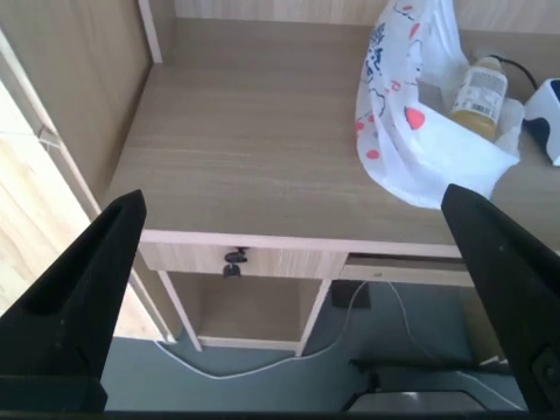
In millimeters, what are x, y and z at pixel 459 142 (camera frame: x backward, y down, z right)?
(-442, -74, 199)

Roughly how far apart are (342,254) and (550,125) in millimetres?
347

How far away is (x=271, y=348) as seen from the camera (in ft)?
3.537

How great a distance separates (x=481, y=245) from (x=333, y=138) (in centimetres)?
47.3

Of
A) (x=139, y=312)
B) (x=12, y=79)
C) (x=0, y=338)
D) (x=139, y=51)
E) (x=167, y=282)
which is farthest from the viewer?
(x=139, y=312)

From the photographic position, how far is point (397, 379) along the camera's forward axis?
3.534ft

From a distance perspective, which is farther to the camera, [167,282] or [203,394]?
[203,394]

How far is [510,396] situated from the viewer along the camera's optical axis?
3.540 feet

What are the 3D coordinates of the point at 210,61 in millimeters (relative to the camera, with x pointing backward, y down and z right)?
(-658, -255, -119)

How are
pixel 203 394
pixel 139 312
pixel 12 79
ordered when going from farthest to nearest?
pixel 203 394 → pixel 139 312 → pixel 12 79

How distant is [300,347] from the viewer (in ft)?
3.323

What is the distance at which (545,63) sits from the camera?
71.8 cm

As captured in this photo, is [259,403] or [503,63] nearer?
[503,63]

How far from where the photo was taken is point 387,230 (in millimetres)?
485

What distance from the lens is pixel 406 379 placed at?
107.9 cm

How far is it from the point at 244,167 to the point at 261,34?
1.073ft

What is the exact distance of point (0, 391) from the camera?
61 mm

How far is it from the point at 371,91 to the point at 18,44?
0.412m

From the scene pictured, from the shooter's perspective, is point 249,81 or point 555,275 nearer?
point 555,275

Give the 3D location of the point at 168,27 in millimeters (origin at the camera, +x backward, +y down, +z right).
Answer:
(-671, -321, -196)

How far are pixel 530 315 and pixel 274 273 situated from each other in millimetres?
510

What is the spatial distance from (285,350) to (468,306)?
1.855 feet

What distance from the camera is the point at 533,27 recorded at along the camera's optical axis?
0.760m
